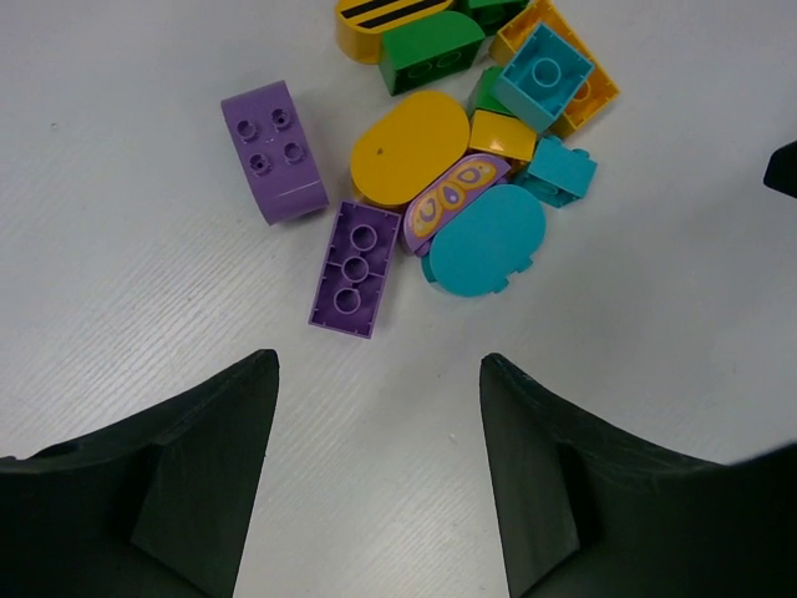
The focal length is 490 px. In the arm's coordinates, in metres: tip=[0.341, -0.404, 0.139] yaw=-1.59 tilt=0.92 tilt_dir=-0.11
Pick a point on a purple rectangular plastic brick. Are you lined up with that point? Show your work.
Purple rectangular plastic brick: at (262, 117)
Where the gripper would land if it went straight down: (357, 346)
Error right in the image ~ -0.046 m
Error up in the image ~ 0.104 m
Image right, in the arm's axes = (cos(yaw), sin(yaw)) = (cos(-1.59), sin(-1.59)) = (-0.019, -1.000)
Image up, in the arm's axes = (-sin(yaw), cos(yaw)) = (1.000, -0.019)
Move = error right * image right + error up * image up = -0.046 * (-0.019, -1.000) + 0.104 * (1.000, -0.019) = (0.105, 0.044) m
Target = tip + move = (0.341, -0.404) + (0.105, 0.044) = (0.446, -0.360) m
Length of the move = sqrt(0.105**2 + 0.044**2) = 0.114 m
Lined up (within 0.02 m)? 0.114 >= 0.02, so no
